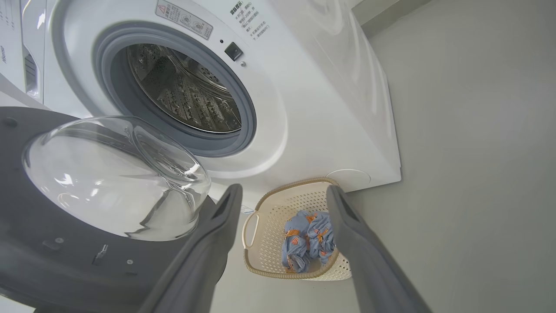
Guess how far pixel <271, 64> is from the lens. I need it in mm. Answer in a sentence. Looking through the camera, pixel <271, 64> is about 317 mm away.
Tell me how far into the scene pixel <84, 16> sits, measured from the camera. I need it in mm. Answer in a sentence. From the lens, pixel <84, 16> is about 318 mm away.
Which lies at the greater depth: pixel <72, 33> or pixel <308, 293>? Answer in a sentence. As for pixel <72, 33> and pixel <308, 293>, the farther away is pixel <308, 293>.
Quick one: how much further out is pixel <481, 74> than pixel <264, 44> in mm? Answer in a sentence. Along the optical axis, pixel <481, 74> is offset behind pixel <264, 44> by 225 mm.
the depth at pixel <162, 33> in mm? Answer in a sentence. Pixel <162, 33> appears at a camera distance of 322 mm.
